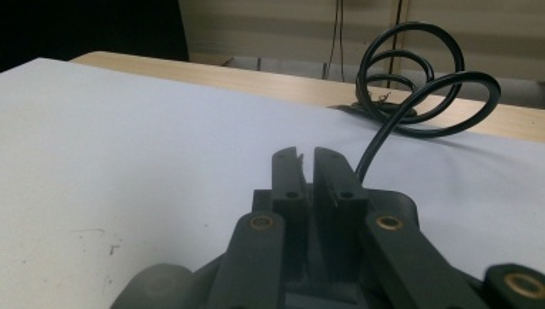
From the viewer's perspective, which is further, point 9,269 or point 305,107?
point 305,107

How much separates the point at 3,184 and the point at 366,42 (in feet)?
4.45

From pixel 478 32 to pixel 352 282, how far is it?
4.612 ft

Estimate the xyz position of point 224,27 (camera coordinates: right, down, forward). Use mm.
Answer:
(-246, -647, 1581)

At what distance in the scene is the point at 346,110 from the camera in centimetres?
32.0

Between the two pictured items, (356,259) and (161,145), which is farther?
(161,145)

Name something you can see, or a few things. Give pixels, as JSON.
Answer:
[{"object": "coil", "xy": [411, 77]}]

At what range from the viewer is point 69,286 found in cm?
18.9

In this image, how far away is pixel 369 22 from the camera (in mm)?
1291

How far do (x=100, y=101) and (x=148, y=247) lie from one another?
0.860ft

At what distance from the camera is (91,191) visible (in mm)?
258

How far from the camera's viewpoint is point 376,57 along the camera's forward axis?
311 millimetres

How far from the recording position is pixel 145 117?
1.144ft

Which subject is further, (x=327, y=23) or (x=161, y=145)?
(x=327, y=23)

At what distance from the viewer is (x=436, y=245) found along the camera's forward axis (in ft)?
0.61

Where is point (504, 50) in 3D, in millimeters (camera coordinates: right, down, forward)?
(883, -396, 1151)

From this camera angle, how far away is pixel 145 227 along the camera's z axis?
8.71 inches

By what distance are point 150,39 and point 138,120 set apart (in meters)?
1.00
